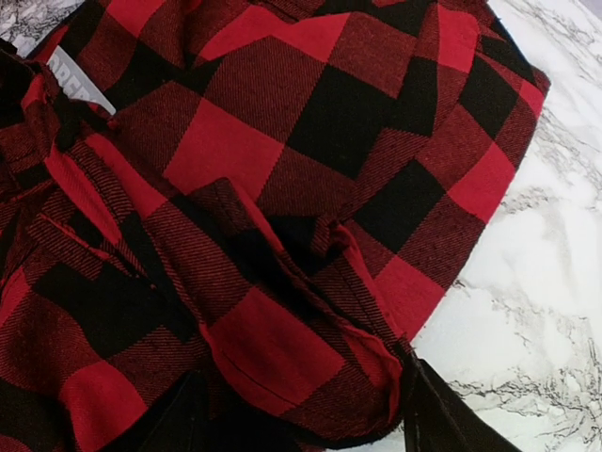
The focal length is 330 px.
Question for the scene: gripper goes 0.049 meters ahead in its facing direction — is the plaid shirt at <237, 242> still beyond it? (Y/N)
N

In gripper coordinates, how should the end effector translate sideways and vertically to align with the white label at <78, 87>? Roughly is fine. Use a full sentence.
The gripper should go 0.11 meters to the left and 0.09 meters up.

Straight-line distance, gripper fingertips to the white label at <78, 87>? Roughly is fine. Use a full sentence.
The straight-line distance between the gripper tips and the white label at <78, 87> is 0.17 meters.

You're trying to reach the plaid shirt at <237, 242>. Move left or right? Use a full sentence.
With the gripper as reference, the plaid shirt at <237, 242> sits to the left.

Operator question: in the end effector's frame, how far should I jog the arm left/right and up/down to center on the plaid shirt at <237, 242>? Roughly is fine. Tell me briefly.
You'd move 0.02 meters to the left and 0.04 meters up.

